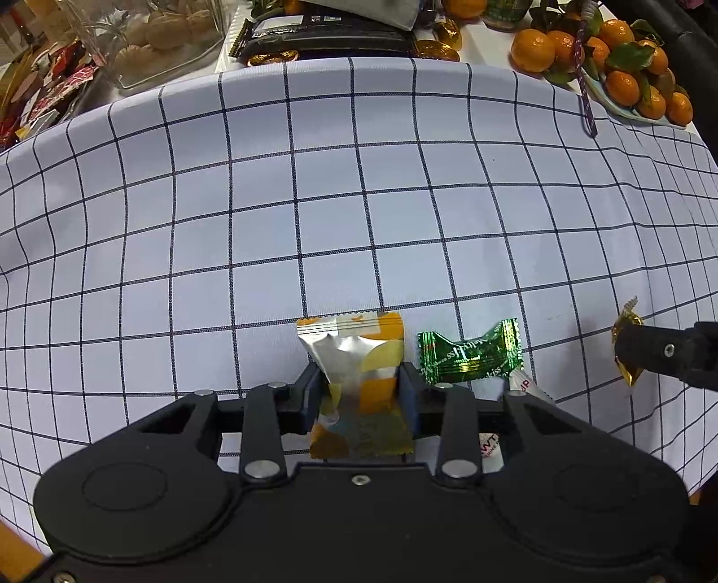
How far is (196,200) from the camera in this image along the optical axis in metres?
0.19

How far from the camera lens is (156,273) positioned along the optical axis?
0.577 ft

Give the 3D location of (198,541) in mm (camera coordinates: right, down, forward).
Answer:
(-27, 41, 39)

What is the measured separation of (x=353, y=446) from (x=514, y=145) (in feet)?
0.70

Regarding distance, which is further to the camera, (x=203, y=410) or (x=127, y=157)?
(x=127, y=157)

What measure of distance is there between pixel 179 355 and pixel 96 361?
69 millimetres

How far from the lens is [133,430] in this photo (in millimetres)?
62

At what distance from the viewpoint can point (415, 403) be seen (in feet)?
0.33

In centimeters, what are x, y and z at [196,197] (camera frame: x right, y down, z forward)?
(-10.4, -5.9, 18.6)

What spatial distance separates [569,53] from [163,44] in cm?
34.7

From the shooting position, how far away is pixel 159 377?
0.534ft

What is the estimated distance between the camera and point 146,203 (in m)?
0.18

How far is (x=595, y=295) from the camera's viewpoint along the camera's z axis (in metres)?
0.18

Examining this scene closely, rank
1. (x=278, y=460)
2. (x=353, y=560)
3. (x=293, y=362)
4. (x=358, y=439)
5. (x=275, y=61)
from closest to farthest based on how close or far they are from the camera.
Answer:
(x=353, y=560)
(x=278, y=460)
(x=358, y=439)
(x=293, y=362)
(x=275, y=61)

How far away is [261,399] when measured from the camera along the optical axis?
0.292 feet

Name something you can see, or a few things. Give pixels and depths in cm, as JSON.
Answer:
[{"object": "silver-orange packet", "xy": [355, 354], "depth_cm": 12.7}, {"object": "green candy", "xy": [469, 354], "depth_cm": 15.9}]

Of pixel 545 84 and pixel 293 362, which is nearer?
pixel 293 362

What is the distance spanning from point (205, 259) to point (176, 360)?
0.199ft
